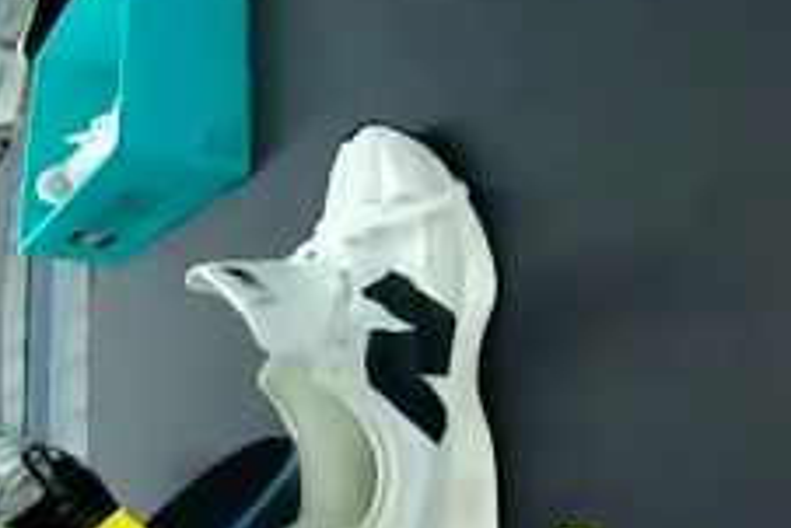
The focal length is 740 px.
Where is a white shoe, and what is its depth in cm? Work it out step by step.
Pixel: (369, 323)
Opposite edges: (268, 395), (489, 317)
Size in the image = √((489 − 268)² + (395 − 317)²) = 234 px
True size ≈ 14.0 cm
Distance = focal length × true size ÷ size in the image = 740 × 14.0 ÷ 234 = 44.3 cm
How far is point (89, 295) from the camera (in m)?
1.07
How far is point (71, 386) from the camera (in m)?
1.12
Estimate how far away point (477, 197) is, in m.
0.46
